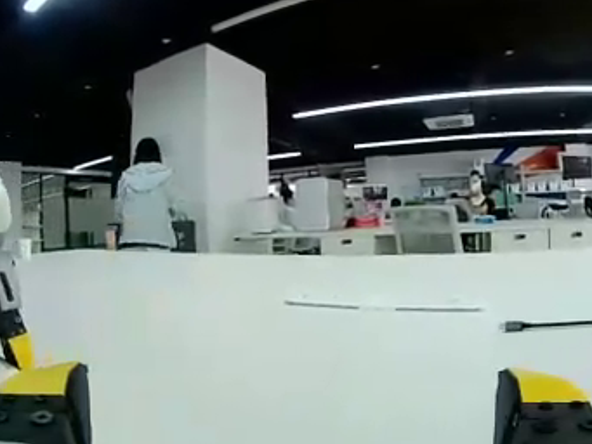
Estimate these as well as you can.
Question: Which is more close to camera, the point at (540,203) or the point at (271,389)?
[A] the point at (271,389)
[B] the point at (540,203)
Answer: [A] the point at (271,389)

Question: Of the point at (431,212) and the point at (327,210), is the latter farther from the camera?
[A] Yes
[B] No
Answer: [A] Yes

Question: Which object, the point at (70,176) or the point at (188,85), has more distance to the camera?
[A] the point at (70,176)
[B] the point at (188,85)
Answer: [A] the point at (70,176)

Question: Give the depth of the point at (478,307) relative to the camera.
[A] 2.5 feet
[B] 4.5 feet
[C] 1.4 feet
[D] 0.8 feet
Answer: [C] 1.4 feet

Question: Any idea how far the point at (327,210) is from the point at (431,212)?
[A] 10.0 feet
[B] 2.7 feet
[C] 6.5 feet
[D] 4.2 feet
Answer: [B] 2.7 feet

